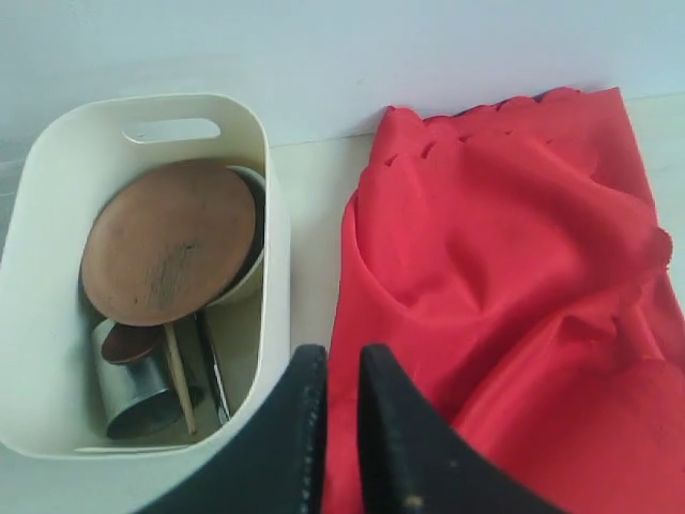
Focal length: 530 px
Question: Where would you grab the steel cup, its right or left side, to pull it out toward the nearest side edge of the image?
Answer: left

Question: Which of the image's two halves, right or left, should you print if you want the steel cup out of the print?
Answer: right

